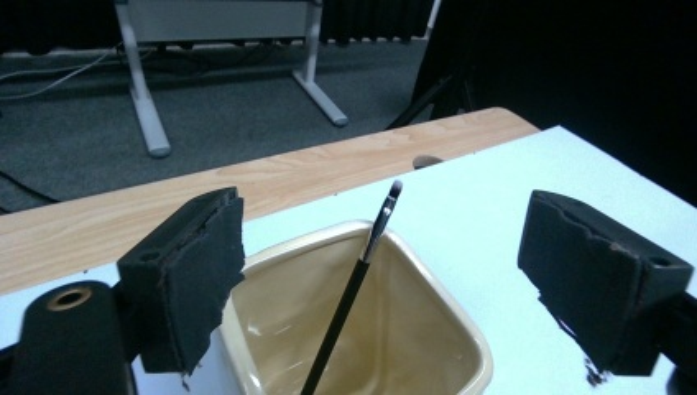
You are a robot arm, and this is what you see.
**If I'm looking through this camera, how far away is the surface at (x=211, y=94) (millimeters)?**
Roughly 1601mm.

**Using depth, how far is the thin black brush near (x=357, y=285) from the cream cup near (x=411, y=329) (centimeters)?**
Roughly 3.3cm.

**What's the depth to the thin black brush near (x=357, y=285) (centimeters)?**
Roughly 15.9cm.

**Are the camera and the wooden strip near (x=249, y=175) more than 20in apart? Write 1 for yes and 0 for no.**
0

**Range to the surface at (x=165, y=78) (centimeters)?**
Roughly 164.3cm.

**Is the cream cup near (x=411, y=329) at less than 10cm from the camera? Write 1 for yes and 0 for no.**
0

